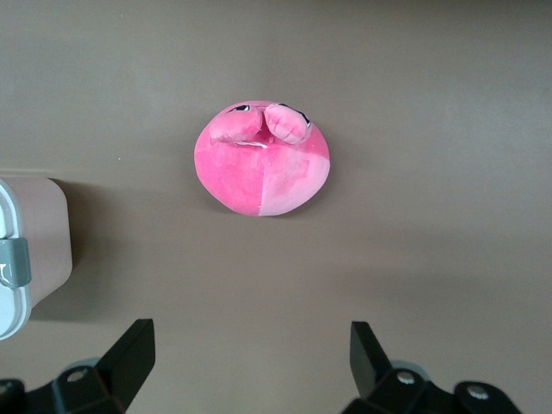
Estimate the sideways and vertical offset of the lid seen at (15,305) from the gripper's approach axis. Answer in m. Shift 0.335m left and 0.101m down.
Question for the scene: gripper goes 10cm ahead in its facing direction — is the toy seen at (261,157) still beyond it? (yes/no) Yes.
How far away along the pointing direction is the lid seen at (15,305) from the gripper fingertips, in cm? Estimated 26.8cm.
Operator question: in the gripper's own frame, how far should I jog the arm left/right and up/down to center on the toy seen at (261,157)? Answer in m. The gripper should go 0.007m left and 0.093m up.
